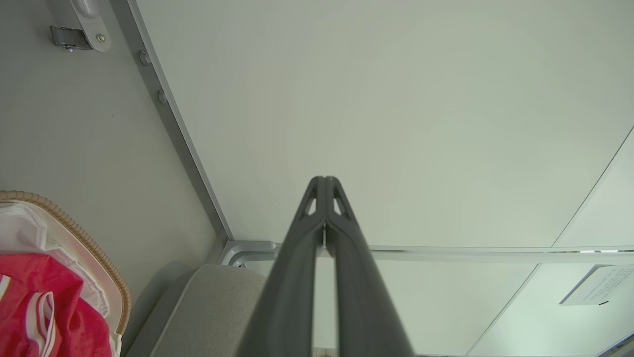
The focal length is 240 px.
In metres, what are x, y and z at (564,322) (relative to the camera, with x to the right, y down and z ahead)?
(1.028, 0.650, 0.938)

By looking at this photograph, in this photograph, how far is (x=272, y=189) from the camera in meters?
0.758

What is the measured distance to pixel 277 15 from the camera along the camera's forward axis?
0.480 metres

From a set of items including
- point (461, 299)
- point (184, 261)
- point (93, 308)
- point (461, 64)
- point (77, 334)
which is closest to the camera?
point (77, 334)

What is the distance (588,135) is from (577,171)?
110 mm

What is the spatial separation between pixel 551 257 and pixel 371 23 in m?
0.893

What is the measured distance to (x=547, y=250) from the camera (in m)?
0.757

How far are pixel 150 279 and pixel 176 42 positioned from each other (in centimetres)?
59.1

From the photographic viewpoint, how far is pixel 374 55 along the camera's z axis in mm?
500

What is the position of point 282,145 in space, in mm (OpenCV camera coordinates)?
(-101, -63, 659)

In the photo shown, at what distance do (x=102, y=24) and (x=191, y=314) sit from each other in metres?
0.615

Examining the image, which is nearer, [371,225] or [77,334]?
[77,334]

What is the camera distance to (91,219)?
0.465 m

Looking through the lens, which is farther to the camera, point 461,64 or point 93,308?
point 461,64

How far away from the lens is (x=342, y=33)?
48.8 cm

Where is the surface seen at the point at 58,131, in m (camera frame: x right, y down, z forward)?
(-0.471, -0.065, 0.408)

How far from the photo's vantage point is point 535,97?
0.498 metres

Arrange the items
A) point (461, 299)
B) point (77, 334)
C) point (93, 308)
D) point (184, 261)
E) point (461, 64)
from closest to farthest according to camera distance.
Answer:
1. point (77, 334)
2. point (93, 308)
3. point (461, 64)
4. point (184, 261)
5. point (461, 299)

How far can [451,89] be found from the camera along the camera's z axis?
0.515m

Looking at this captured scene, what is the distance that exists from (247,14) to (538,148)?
2.378 feet

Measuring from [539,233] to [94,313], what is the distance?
1105mm

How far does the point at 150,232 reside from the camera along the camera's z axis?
2.021 ft

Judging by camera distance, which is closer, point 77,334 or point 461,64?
point 77,334
